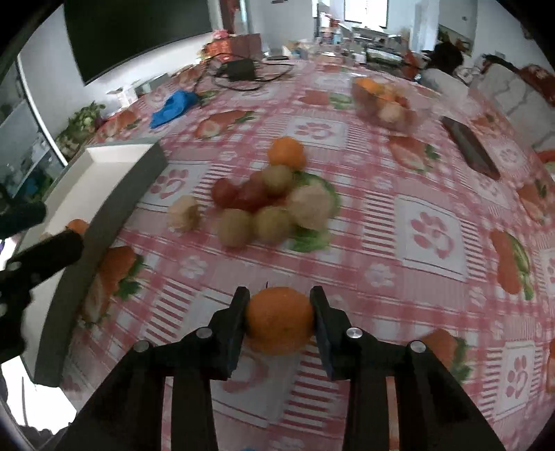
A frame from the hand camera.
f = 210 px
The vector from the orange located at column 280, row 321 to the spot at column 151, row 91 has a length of 520 mm.
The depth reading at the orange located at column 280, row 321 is 91 mm.
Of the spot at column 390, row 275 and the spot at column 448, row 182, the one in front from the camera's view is the spot at column 390, row 275.
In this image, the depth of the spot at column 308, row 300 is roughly 103 mm.
